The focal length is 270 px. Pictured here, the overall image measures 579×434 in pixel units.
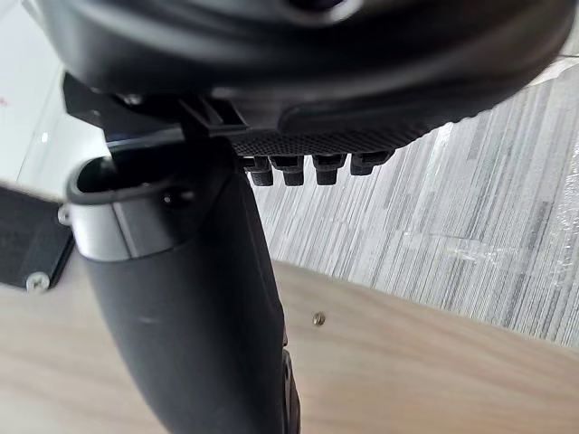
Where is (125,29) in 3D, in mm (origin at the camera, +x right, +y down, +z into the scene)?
(-26, -29, 41)

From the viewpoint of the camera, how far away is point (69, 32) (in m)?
0.042

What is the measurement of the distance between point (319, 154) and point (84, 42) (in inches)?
2.52

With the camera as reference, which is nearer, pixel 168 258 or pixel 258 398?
pixel 168 258

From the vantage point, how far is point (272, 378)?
0.069m

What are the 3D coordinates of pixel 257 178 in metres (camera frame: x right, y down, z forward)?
(-0.017, -0.019, 0.124)

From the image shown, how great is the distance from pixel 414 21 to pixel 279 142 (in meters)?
0.037

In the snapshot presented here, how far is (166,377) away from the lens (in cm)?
5.0

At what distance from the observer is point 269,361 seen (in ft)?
0.219

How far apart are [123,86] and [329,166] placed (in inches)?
4.14

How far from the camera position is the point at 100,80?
0.047 m

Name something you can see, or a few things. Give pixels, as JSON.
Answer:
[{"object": "door panel", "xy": [407, 361]}]

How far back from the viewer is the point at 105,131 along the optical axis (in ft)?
0.152

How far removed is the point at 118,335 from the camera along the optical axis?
0.159ft

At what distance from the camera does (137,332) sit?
0.152 ft

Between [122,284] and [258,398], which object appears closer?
[122,284]
